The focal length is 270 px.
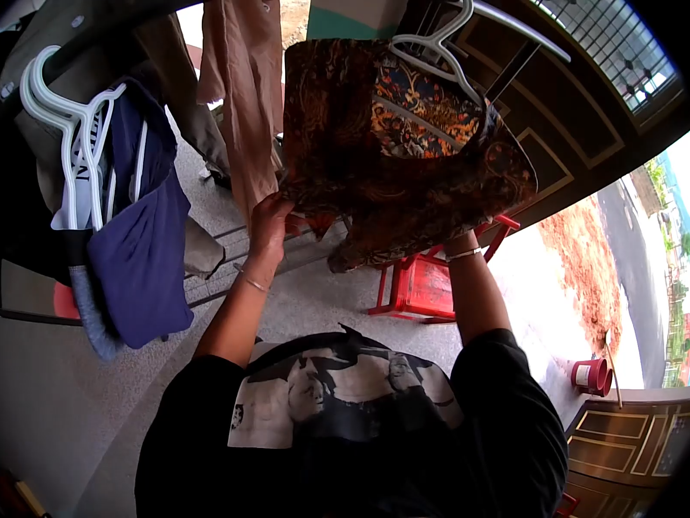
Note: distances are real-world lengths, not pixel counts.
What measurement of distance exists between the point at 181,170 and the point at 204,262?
109.1 cm

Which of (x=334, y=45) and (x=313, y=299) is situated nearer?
(x=334, y=45)

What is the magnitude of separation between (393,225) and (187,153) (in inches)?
67.01

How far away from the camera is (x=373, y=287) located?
1.491 m

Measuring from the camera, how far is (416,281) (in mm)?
1190

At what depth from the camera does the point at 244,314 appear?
13.63 inches

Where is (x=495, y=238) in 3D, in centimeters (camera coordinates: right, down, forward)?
(65.6, -9.5, 101.6)

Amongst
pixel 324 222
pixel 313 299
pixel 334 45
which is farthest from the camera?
pixel 313 299

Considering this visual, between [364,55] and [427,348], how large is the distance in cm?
150.8

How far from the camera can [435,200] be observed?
0.346 metres

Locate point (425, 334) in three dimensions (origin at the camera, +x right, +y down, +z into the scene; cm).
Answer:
(48.8, 44.5, 149.7)

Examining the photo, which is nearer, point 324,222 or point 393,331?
point 324,222

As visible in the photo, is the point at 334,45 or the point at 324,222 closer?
the point at 334,45

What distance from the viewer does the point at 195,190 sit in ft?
4.592

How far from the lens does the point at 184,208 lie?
1.171 ft

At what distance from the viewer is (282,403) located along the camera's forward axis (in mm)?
215

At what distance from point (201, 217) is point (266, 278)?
4.026ft

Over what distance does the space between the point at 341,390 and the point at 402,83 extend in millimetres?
368

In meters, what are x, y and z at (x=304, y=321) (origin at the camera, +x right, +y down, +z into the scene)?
(-0.214, 0.328, 1.359)

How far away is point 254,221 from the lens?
0.391 m

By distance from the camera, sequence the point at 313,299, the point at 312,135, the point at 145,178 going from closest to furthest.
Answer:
the point at 145,178 → the point at 312,135 → the point at 313,299

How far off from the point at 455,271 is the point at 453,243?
4.5cm

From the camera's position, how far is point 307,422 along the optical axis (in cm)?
19.5
